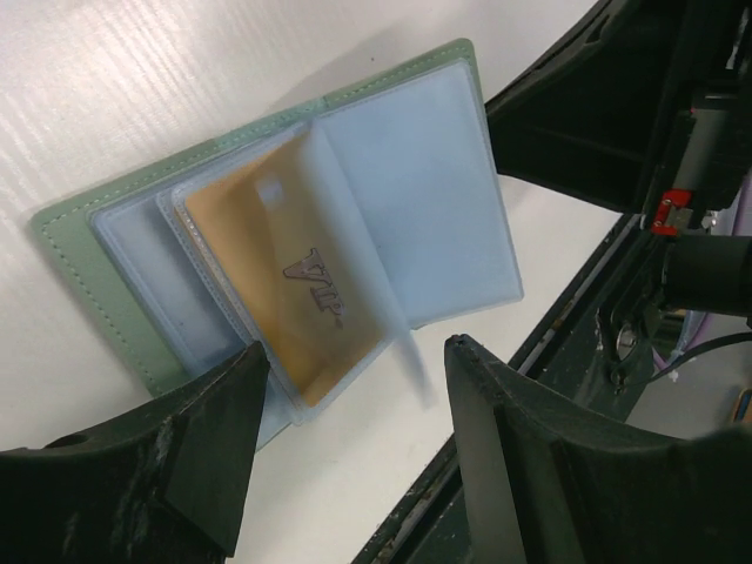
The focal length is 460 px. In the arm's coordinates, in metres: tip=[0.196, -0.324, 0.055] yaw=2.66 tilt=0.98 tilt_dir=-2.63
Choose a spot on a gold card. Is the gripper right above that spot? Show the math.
Gold card: pixel (264, 229)
Spot straight below the gripper: (331, 337)
Error right in the picture ≈ -0.025 m
Error up in the picture ≈ 0.037 m
Picture right, in the arm's axes = (cos(yaw), sin(yaw)) = (cos(2.66), sin(2.66)) = (-0.886, 0.463)
Picture up, in the arm's axes = (-sin(yaw), cos(yaw)) = (-0.463, -0.886)
Move = error right · picture right + error up · picture up = -0.025 · (-0.886, 0.463) + 0.037 · (-0.463, -0.886) = (0.005, -0.044) m
New position = tip + move = (0.196, -0.324) + (0.005, -0.044) = (0.201, -0.368) m
Distance to move = √(0.005² + (-0.044)²) = 0.044 m
Lined up (within 0.02 m)? 0.044 ≥ 0.02, so no
